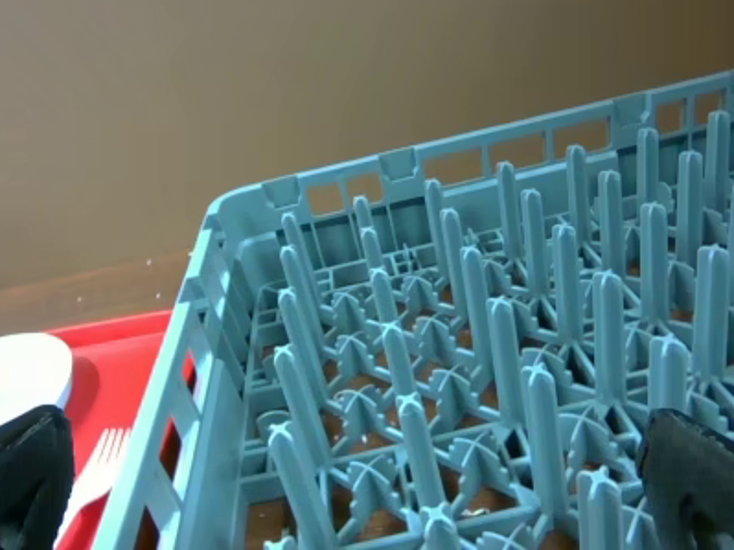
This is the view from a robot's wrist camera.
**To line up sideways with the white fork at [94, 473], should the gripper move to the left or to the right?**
Left

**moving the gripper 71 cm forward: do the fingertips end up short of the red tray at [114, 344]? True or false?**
False

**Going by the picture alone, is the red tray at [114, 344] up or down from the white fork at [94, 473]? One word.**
Up

